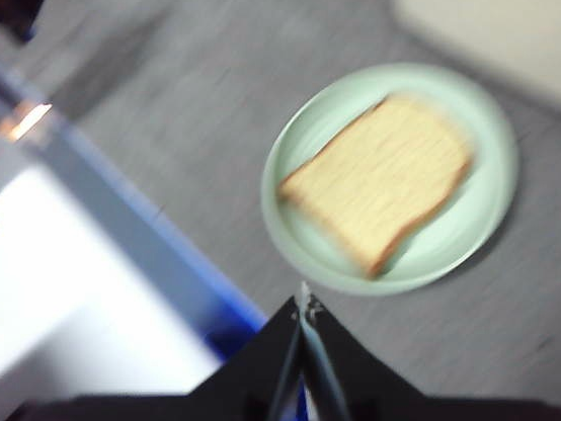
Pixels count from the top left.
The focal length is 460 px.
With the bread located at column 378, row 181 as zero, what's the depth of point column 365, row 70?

7.6 cm

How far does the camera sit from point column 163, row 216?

44.5 cm

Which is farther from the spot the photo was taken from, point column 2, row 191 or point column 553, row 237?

Point column 2, row 191

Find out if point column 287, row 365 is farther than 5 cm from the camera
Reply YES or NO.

YES

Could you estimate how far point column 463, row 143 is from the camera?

37.3 cm

